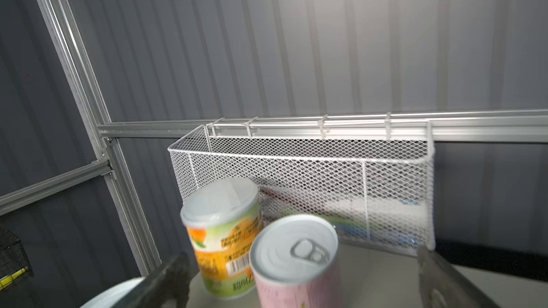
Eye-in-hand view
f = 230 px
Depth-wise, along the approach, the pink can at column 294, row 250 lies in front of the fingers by sixty-eight millimetres.
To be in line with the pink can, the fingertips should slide eight millimetres to the left.
